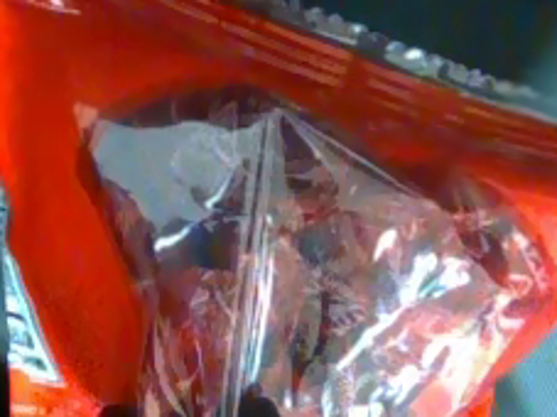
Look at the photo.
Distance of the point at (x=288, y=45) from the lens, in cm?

12.1cm.

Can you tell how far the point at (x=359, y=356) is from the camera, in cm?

12.1cm.

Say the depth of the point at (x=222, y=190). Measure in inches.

4.4in.

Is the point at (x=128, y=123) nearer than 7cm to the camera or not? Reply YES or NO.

NO.

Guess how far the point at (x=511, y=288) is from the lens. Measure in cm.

13.0cm.

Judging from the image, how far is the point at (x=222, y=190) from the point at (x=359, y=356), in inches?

1.3in.

